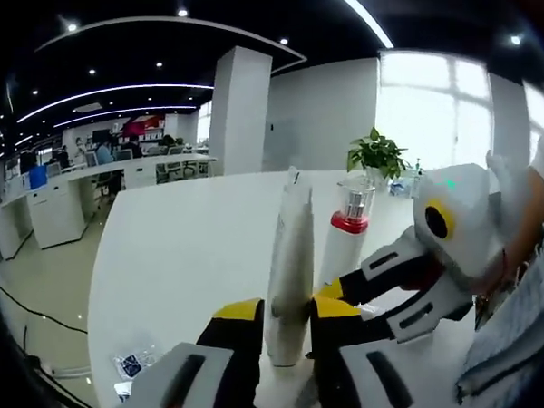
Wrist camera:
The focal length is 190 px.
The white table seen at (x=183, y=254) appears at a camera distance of 0.3 m.
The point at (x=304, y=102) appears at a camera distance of 3.0 m.
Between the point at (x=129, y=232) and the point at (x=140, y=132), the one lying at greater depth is the point at (x=140, y=132).
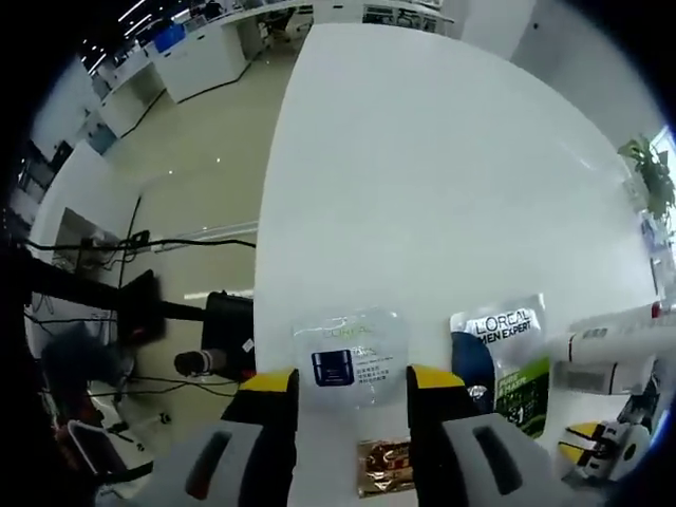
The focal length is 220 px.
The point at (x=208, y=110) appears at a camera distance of 1.2 m.
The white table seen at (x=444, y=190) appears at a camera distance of 0.2 m.
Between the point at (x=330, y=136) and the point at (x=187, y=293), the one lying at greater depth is the point at (x=187, y=293).
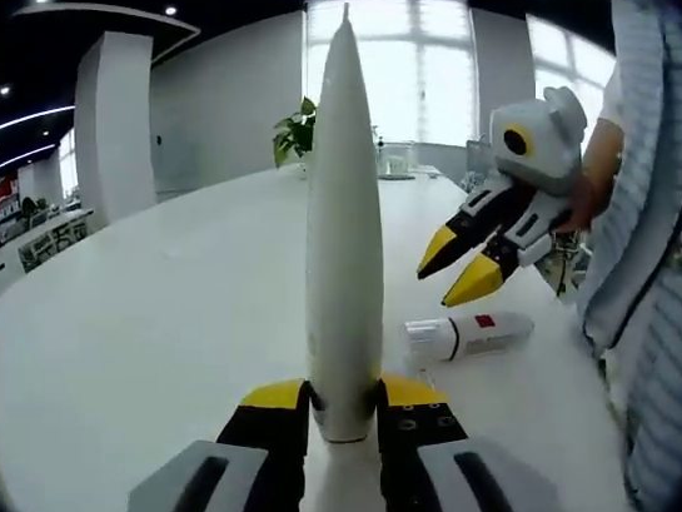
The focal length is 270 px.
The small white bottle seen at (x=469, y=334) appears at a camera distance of 0.2 m.
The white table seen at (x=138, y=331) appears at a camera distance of 0.2 m.
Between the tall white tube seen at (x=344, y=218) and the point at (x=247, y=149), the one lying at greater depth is the point at (x=247, y=149).
